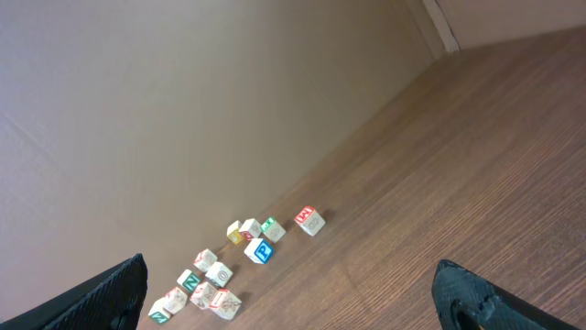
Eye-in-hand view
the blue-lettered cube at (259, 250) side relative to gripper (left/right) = Left
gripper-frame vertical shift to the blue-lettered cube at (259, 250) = 0.262 m down
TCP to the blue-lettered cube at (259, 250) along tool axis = 0.314 m
